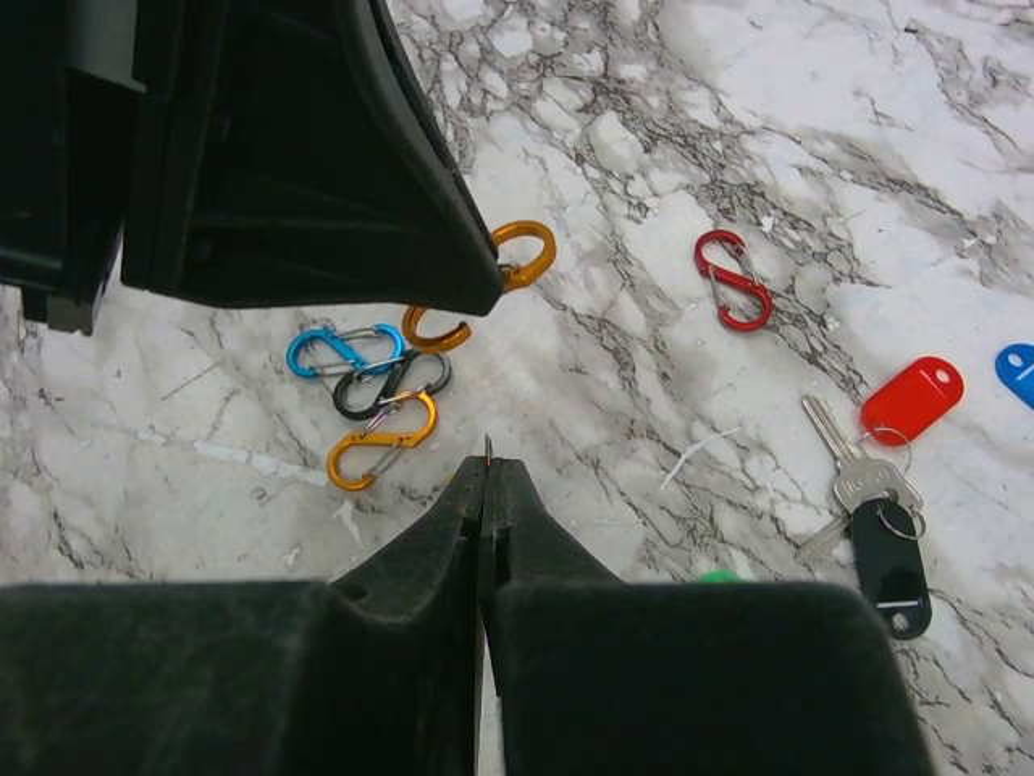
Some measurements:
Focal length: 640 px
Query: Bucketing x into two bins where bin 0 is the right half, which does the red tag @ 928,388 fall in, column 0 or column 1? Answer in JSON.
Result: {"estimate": "column 0"}
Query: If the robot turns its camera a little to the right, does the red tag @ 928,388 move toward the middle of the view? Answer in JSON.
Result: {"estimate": "yes"}
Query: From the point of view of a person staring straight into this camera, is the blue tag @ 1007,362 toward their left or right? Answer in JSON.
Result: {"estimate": "left"}
